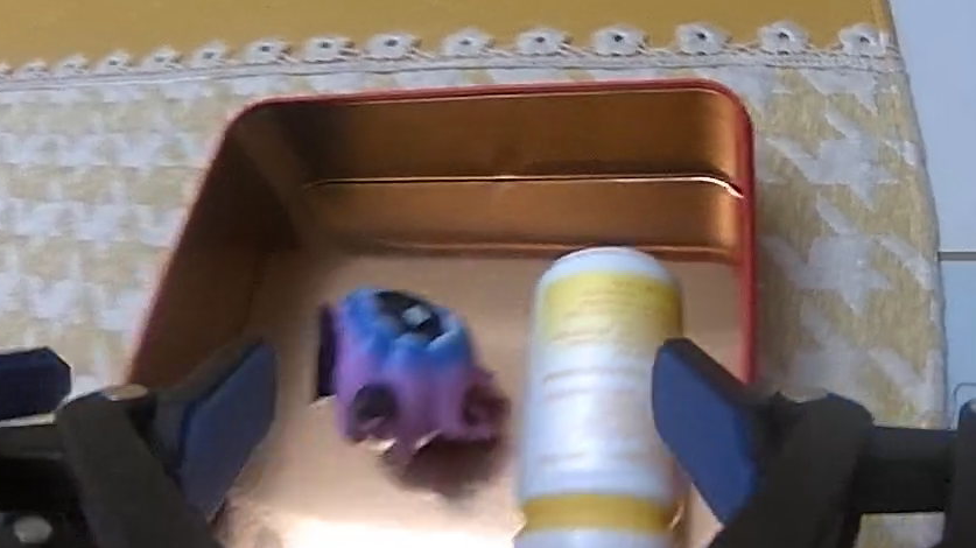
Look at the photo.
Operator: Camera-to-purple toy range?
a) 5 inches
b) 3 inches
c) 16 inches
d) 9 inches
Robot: d)
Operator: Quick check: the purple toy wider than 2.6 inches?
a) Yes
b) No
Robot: b)
